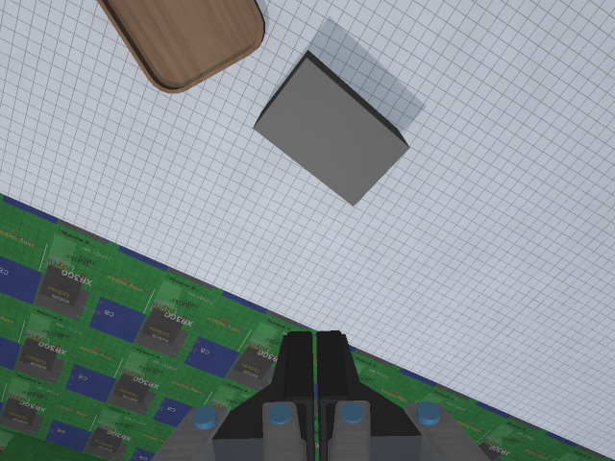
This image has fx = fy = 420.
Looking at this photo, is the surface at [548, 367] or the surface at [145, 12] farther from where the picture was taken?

the surface at [548, 367]

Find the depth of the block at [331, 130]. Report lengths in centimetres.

approximately 29.0 centimeters

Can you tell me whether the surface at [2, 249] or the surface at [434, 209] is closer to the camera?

the surface at [434, 209]

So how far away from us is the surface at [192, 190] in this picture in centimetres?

approximately 36.8 centimeters

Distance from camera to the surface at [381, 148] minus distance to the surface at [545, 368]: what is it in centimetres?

approximately -16.3 centimeters

